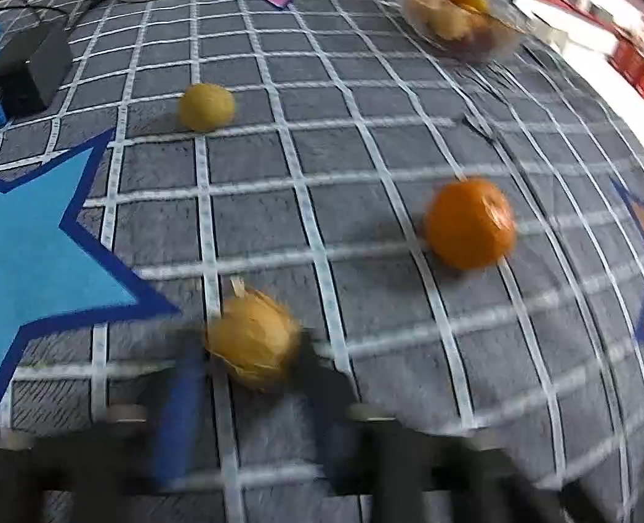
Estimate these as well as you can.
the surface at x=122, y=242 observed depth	13.7cm
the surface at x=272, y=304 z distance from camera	11.6cm
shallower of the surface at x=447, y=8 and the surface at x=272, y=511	the surface at x=272, y=511
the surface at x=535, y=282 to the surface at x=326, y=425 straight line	13.1cm
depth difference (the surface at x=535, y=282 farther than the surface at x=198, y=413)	4.7cm
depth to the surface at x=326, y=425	7.7cm
